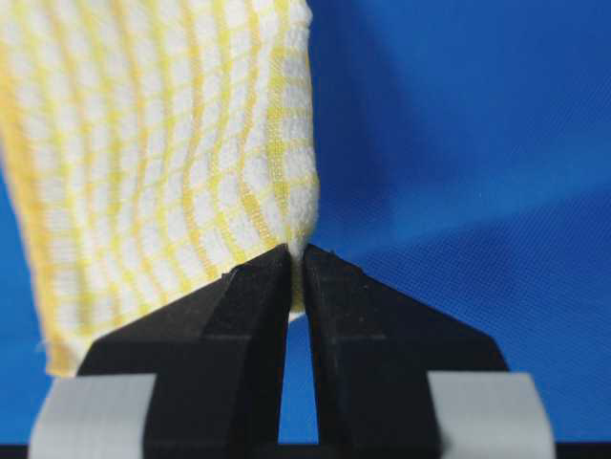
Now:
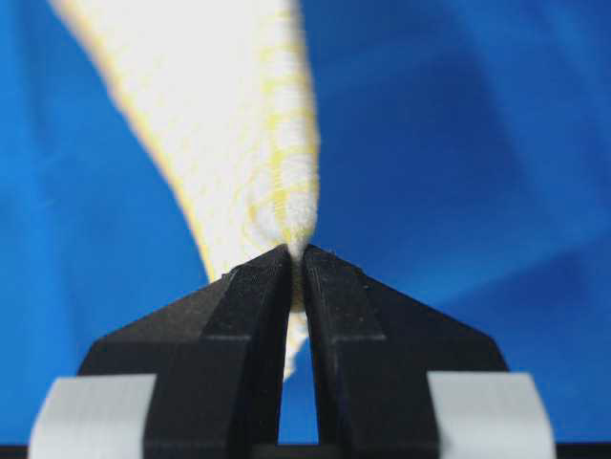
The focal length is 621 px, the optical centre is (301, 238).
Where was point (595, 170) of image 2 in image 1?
out of view
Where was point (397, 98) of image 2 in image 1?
out of view
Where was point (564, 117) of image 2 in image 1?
out of view
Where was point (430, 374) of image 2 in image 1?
on the gripper
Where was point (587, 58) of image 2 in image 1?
out of view
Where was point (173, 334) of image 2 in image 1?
on the gripper
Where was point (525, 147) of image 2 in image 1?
out of view
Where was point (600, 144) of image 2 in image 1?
out of view
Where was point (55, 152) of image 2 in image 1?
out of view
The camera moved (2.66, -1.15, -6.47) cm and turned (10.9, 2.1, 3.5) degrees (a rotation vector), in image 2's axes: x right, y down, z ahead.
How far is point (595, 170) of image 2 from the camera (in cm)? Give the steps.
In image 1: out of view, so can't triangulate
Estimated depth ≈ 29.0 cm
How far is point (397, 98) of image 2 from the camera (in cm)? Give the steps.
In image 1: out of view, so can't triangulate
Estimated depth ≈ 31.0 cm
